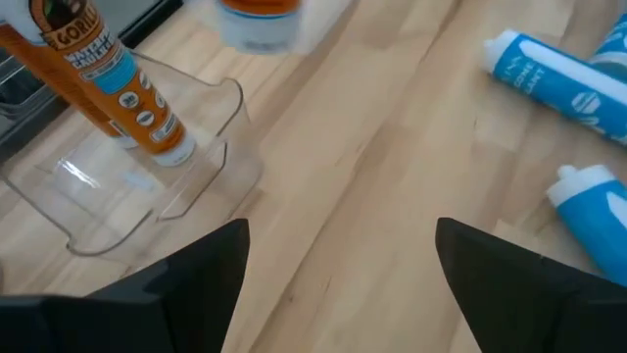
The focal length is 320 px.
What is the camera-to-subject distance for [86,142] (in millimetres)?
384

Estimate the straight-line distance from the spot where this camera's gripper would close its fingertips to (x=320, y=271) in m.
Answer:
0.19

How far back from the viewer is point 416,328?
257 mm

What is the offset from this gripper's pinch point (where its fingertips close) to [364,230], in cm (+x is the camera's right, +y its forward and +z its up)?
(3.6, 19.0, -2.9)

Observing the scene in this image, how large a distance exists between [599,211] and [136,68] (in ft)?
1.29

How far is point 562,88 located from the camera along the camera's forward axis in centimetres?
31.0

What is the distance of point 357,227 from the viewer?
0.990 ft

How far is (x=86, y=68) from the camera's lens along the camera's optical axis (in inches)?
9.31

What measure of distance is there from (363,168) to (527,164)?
16.3 cm

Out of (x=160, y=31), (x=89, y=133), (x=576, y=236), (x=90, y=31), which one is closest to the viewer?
(x=90, y=31)

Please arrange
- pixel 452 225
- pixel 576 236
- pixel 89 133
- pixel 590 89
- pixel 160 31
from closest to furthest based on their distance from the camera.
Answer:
pixel 452 225 < pixel 576 236 < pixel 590 89 < pixel 89 133 < pixel 160 31

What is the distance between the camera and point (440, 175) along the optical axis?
319 millimetres

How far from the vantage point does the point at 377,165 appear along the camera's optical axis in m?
0.33

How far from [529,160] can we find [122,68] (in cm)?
38.3

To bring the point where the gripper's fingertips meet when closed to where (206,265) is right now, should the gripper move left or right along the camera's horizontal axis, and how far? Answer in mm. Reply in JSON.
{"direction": "left", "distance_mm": 36}

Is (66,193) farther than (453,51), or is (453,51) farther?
(453,51)

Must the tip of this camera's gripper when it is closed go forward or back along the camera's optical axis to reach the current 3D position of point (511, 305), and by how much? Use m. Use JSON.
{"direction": "back", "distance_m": 0.038}

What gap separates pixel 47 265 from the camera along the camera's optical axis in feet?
1.03

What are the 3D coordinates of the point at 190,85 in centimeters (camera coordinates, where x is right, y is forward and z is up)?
(-16.4, 41.3, 12.2)

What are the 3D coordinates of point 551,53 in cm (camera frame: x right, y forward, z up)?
(23.7, 31.6, 12.7)

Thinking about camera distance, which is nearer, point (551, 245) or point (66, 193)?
point (551, 245)

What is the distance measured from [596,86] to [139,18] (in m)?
0.58

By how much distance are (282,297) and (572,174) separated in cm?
26.7

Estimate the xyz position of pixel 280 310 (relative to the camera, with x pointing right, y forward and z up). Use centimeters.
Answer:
(-3.1, 27.4, -11.3)

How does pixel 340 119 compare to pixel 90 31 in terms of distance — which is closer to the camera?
pixel 90 31

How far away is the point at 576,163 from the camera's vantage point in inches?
12.21

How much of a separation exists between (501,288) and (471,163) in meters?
0.28
